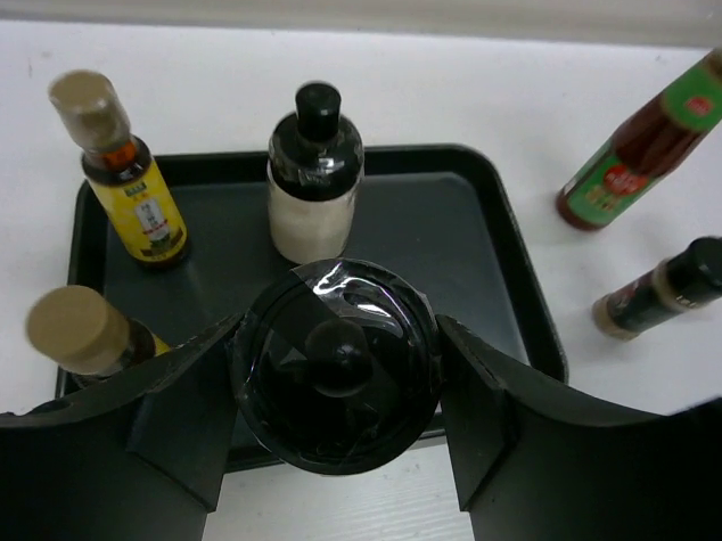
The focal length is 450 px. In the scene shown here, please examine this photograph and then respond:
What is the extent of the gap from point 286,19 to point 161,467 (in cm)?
51.9

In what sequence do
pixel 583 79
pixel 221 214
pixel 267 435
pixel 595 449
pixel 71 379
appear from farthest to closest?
pixel 583 79
pixel 221 214
pixel 71 379
pixel 267 435
pixel 595 449

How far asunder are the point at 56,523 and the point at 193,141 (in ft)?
1.242

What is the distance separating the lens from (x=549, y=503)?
6.3cm

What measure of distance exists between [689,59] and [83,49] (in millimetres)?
695

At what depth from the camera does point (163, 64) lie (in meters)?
0.426

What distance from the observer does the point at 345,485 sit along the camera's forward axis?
289 mm

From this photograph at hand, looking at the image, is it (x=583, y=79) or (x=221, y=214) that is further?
(x=583, y=79)

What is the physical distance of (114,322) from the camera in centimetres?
17.1

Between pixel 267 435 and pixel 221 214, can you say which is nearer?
pixel 267 435

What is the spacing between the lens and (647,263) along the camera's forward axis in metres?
0.409

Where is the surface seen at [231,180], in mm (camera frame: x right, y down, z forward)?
(-109, -76, 374)

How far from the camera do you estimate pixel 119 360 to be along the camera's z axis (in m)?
0.182

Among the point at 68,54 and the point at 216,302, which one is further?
the point at 68,54

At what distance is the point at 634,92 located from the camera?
51.6 centimetres

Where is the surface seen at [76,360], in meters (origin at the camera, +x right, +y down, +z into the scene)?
(-0.106, 0.034, 0.162)

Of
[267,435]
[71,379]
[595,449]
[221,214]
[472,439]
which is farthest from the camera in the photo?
[221,214]

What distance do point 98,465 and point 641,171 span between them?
0.385 metres

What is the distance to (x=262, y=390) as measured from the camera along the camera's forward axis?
0.124 m

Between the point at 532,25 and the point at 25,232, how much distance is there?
1.901 feet

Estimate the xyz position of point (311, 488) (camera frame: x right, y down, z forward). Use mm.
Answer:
(-32, 142, 285)

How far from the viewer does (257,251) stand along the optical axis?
353 mm

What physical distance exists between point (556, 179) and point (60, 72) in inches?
18.85
